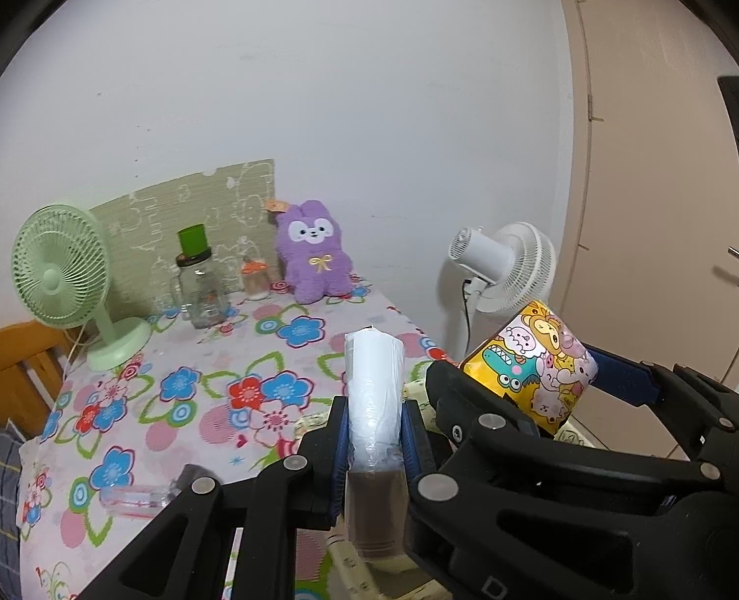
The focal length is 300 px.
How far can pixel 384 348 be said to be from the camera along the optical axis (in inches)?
4.83

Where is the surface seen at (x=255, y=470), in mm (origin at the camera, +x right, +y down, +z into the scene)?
(-119, 174, 259)

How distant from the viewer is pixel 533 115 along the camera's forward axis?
2.529ft

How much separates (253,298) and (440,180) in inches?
21.99

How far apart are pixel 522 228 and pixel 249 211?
26.26 inches

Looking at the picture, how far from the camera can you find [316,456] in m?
0.08

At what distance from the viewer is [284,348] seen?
0.45 m

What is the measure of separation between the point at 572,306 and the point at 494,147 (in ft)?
2.32

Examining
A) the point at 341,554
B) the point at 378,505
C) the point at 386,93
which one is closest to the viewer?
the point at 378,505

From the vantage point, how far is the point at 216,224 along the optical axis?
0.57 meters

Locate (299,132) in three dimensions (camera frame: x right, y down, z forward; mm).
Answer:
(-148, -362, 565)

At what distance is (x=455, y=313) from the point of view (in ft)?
3.23

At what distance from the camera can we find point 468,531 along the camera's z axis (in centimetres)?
3.8

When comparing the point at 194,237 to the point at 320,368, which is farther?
the point at 194,237

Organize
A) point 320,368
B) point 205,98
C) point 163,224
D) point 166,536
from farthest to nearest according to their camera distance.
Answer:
1. point 163,224
2. point 205,98
3. point 320,368
4. point 166,536

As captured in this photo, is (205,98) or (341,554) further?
(205,98)

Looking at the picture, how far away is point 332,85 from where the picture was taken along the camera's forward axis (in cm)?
54.2

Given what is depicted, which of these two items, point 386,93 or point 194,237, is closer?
point 194,237

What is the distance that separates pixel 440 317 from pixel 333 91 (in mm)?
732

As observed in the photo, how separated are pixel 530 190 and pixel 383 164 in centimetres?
57.5

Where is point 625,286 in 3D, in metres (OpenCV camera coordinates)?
(0.895, -0.073, 0.778)

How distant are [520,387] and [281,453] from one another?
26.8cm

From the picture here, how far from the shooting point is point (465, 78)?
2.099 feet
